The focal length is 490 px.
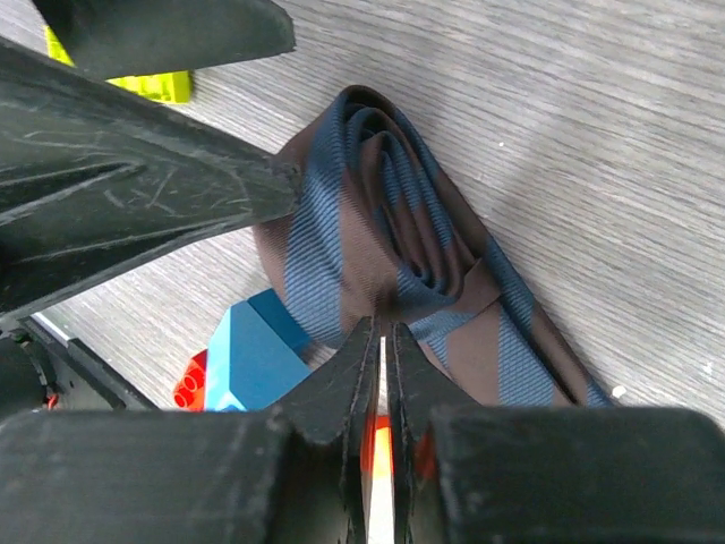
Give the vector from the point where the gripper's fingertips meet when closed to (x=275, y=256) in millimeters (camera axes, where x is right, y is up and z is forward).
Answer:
(-33, 22, 8)

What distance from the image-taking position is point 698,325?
0.148 meters

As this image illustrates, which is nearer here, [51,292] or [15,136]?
[15,136]

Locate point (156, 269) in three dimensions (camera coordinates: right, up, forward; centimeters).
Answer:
(-12.1, 0.2, 29.5)

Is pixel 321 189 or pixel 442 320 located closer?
pixel 321 189

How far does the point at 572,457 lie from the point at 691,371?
15.5 cm

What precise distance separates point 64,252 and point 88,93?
4.3 cm

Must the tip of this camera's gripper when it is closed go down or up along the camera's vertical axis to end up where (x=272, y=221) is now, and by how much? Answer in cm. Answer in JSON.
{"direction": "up", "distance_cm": 3.3}

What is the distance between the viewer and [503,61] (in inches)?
6.20

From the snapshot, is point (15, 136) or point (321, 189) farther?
point (321, 189)

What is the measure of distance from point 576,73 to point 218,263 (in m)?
0.193

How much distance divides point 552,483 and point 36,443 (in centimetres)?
3.4

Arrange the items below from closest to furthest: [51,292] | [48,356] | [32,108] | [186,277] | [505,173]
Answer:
[32,108] < [51,292] < [505,173] < [186,277] < [48,356]

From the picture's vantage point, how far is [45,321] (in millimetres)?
395

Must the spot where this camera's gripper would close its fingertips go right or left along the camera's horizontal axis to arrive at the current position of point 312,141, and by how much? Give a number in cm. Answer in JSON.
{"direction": "left", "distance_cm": 2.1}

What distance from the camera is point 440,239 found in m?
0.163

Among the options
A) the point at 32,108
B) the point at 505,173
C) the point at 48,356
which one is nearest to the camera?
the point at 32,108

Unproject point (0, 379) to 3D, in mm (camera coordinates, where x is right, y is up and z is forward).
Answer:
(-261, -77, 366)

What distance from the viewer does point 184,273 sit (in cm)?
28.3

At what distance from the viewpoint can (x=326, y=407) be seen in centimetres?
8.1

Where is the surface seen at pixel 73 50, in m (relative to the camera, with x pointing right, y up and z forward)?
(-0.098, 0.075, 0.170)

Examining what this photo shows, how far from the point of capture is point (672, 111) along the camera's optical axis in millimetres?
136

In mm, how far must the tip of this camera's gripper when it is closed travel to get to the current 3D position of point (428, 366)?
49

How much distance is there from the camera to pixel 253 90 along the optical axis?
0.714ft

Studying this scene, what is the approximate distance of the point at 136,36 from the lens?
16.6cm

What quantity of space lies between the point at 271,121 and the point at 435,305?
0.119 m

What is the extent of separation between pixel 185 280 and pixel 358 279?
170 mm
